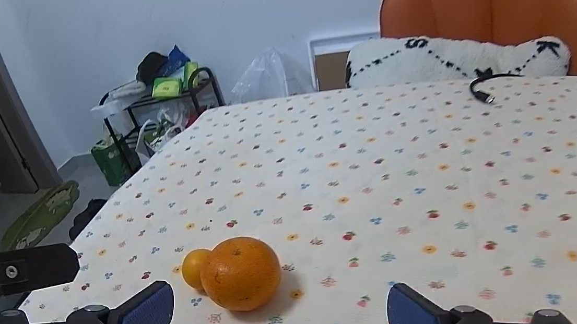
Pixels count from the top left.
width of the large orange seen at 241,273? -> approximately 4.1 centimetres
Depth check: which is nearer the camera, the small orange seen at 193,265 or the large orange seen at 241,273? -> the large orange
